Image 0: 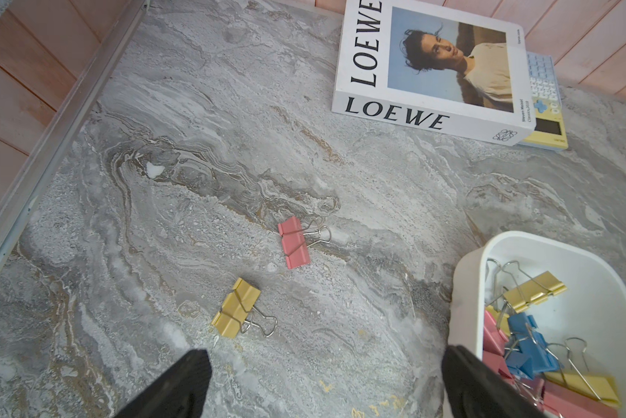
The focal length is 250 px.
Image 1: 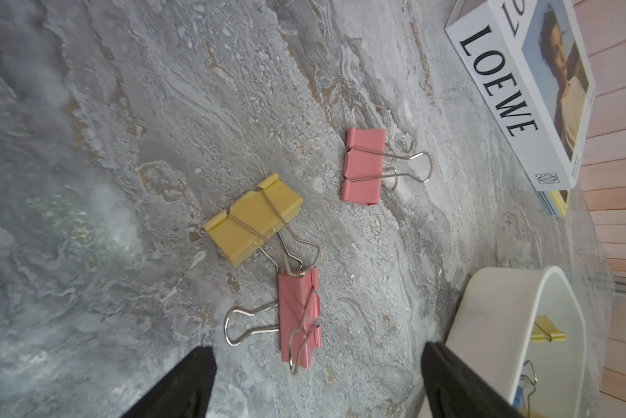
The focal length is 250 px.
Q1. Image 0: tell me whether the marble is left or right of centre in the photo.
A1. left

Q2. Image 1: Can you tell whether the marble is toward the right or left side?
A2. left

